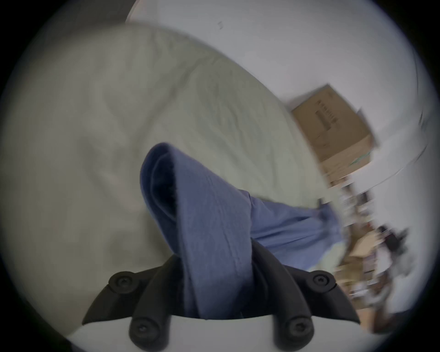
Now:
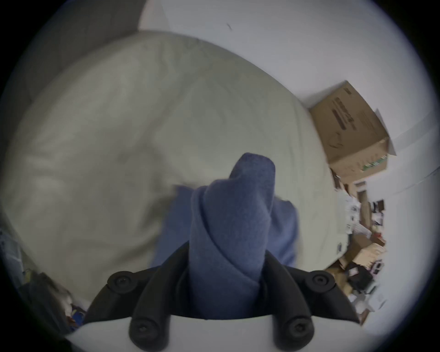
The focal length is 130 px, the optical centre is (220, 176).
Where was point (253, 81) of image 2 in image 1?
[246, 88]
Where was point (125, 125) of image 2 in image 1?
[131, 131]
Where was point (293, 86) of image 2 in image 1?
[277, 91]
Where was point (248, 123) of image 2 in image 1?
[258, 130]
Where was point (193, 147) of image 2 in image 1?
[223, 157]
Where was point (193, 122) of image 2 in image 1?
[214, 129]
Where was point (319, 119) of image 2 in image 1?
[304, 119]
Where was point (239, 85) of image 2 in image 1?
[238, 91]
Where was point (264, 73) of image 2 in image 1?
[250, 80]
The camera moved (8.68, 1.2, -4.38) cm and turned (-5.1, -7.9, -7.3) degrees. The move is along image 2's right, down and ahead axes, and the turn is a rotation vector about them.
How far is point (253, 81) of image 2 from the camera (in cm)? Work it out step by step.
Match in image 1: (246, 88)
Lens distortion: too large to triangulate
Depth by eye ≈ 49.4 cm
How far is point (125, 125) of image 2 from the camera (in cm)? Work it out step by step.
Match in image 1: (131, 131)
Lens distortion: too large to triangulate
Depth by eye ≈ 18.0 cm
